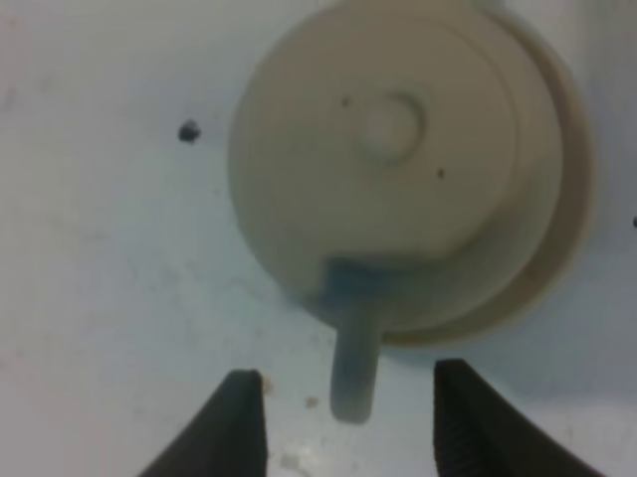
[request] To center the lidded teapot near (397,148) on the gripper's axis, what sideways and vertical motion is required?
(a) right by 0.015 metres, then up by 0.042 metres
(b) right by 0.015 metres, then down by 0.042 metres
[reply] a
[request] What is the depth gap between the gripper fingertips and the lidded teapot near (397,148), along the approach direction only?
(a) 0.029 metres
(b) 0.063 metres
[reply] a
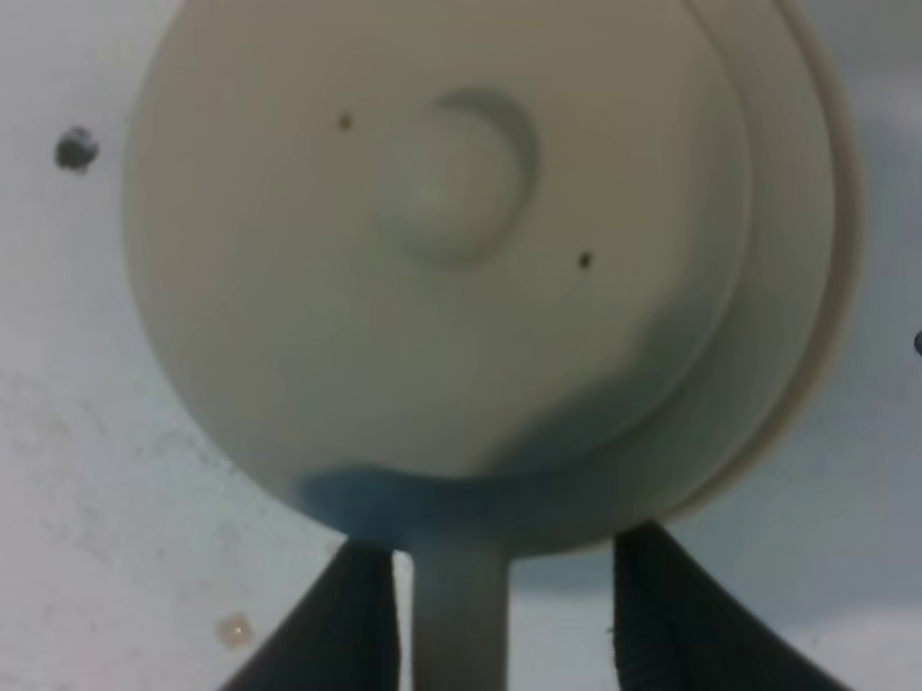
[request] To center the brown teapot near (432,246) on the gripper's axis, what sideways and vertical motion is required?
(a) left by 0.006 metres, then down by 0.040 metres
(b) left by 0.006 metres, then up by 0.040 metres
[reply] b
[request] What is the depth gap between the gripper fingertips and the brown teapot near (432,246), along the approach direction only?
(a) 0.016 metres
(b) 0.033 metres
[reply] a
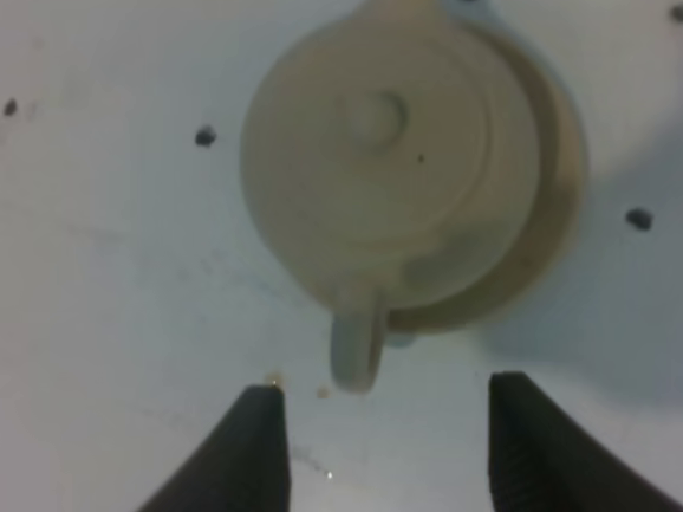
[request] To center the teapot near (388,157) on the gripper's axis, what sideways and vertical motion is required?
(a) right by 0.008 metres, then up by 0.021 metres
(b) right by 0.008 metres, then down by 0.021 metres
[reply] a
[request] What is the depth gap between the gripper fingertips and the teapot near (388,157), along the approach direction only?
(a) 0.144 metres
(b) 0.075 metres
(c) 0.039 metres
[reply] b
